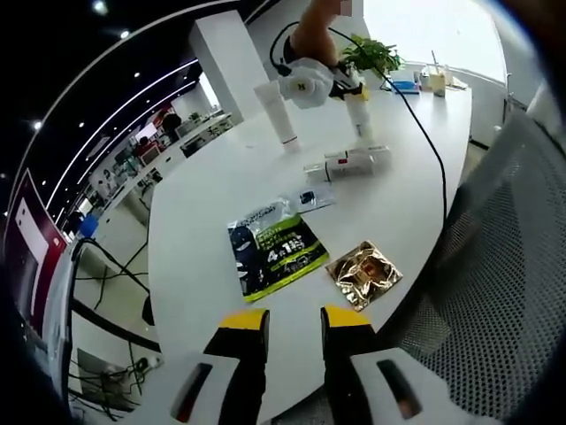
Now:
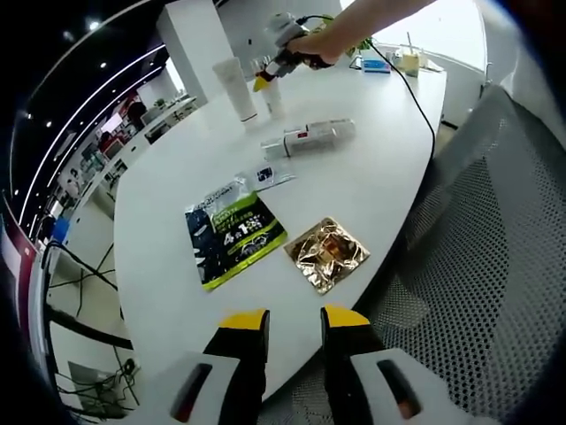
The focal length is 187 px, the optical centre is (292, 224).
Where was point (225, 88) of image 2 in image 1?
[266, 111]
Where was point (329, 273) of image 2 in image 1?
[365, 292]
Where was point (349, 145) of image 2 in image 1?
[386, 171]
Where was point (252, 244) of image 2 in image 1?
[295, 262]
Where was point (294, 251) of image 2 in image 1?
[335, 271]
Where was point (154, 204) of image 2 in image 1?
[194, 216]
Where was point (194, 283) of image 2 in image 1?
[234, 295]
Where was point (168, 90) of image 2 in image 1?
[202, 105]
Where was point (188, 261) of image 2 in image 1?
[230, 273]
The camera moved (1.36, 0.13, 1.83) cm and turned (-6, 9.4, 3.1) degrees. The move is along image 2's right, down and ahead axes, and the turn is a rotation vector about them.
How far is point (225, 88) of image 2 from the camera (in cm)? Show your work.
Match in image 1: (266, 111)
Lens distortion: too large to triangulate
Depth ≈ 30.1 cm
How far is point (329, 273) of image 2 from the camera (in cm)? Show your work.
Match in image 1: (365, 292)
Lens distortion: too large to triangulate
Depth ≈ 16.9 cm
